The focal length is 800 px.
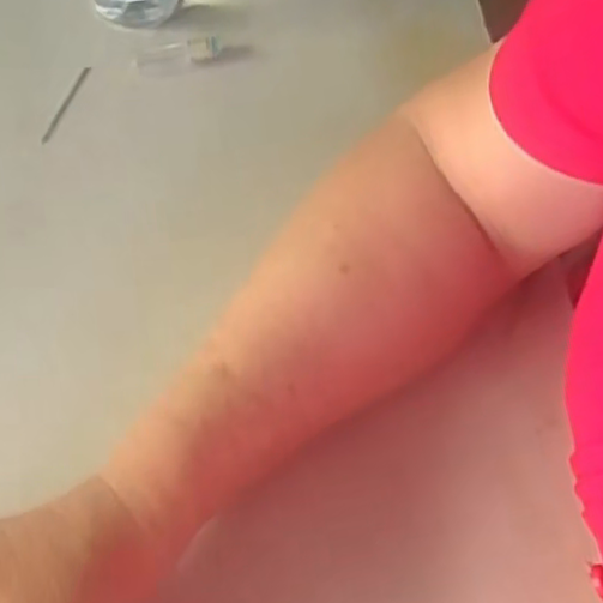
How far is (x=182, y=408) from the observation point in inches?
11.84

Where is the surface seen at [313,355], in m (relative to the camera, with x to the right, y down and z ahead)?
(0.004, 0.021, 0.324)

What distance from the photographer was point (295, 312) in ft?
1.063

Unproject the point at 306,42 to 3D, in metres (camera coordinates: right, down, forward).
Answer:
(0.002, -0.164, 0.499)

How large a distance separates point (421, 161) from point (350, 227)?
49 millimetres

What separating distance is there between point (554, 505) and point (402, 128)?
0.184 metres

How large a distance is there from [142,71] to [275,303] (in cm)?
22.3

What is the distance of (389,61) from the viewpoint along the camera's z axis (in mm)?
514

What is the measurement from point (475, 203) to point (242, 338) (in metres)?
0.124

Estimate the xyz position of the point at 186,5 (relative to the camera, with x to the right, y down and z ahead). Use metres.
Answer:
(-0.077, -0.196, 0.512)

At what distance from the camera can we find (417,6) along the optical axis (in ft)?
1.709

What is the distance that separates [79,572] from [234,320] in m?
0.115

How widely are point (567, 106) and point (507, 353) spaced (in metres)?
0.156

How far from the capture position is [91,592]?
10.23 inches

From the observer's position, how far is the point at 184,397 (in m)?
0.304

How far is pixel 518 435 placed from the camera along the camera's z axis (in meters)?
0.394

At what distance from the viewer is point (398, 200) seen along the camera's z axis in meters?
0.352

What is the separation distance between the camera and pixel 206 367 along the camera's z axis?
31.3cm
